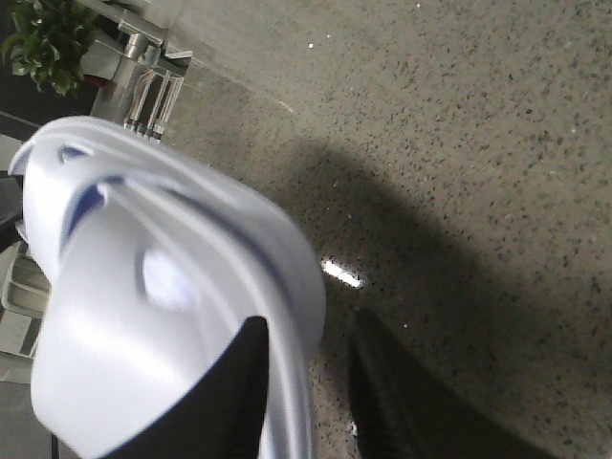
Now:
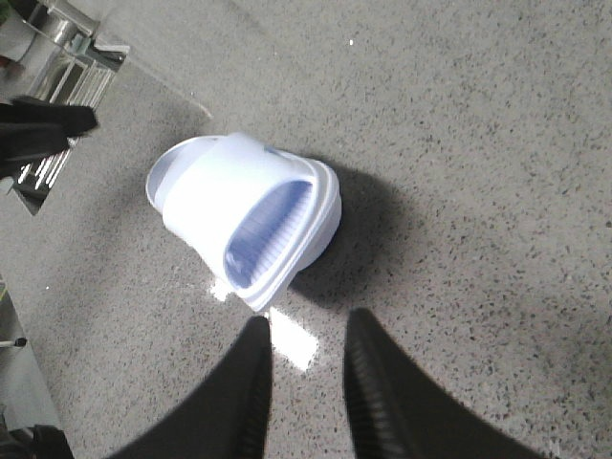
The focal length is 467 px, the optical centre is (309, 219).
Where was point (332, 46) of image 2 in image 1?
[394, 14]
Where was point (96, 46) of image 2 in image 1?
[166, 55]
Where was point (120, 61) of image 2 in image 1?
[188, 68]
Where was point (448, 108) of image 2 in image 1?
[571, 85]
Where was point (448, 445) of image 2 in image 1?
on the gripper
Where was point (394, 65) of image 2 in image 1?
[480, 28]
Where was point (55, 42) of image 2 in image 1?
[130, 57]
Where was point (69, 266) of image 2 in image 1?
hidden
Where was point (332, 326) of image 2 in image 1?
hidden
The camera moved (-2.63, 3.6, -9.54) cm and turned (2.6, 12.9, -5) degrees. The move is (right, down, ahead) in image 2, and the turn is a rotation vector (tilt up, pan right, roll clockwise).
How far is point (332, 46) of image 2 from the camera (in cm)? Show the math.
In image 1: (394, 14)
Lens distortion: small
Corrected for the turn = (394, 14) rotated by (-2.6, -12.9, 5) degrees = (303, 46)
Disparity in x = 303 - 332 = -29 px
Pixels from centre = 303 - 309 = -6 px
Depth = (focal length · move right - pixels from centre · move ahead) / disparity = (467 · (-2.63) - (-6) · (-9.54)) / (-29) = (-1228.21 - 57.24) / (-29) = -1285.45 / (-29) = 44.3 cm
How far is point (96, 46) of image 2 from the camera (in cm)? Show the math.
In image 1: (166, 55)
Lens distortion: small
Corrected for the turn = (166, 55) rotated by (-2.6, -12.9, 5) degrees = (60, 46)
Disparity in x = 60 - 96 = -36 px
Pixels from centre = 60 - 309 = -249 px
Depth = (focal length · move right - pixels from centre · move ahead) / disparity = (467 · (-2.63) - (-249) · (-9.54)) / (-36) = (-1228.21 - 2375.46) / (-36) = -3603.67 / (-36) = 100.1 cm
